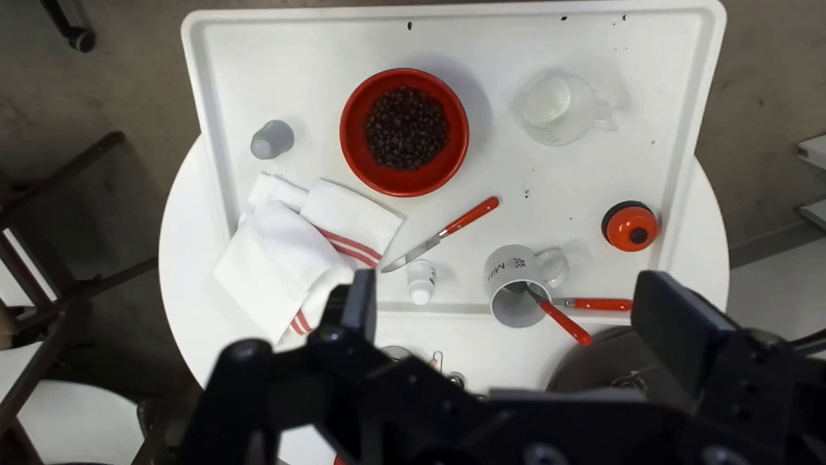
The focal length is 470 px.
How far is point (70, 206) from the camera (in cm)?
160.6
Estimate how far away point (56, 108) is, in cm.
146.1
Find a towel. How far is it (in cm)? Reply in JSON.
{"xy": [278, 251], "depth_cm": 66.7}
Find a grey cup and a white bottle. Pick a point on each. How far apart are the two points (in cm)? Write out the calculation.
Grey cup: at (272, 140), depth ≈ 61.3 cm
White bottle: at (421, 282), depth ≈ 73.1 cm
Offset across the image ≈ 27.7 cm
Depth offset = 73.1 - 61.3 = 11.8 cm
Total distance = sqrt(offset across the image^2 + depth offset^2) = sqrt(27.7^2 + 11.8^2) = 30.1 cm
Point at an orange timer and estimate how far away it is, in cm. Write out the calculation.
Location: (631, 227)
Edges: (611, 207), (649, 245)
Size in pixels = sqrt((649 - 611)^2 + (245 - 207)^2) = 54 px
Physical size ≈ 7.2 cm
Depth = focal length * physical size / size in pixels = 470 * 7.2 / 54 = 62.7 cm
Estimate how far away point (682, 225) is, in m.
0.677
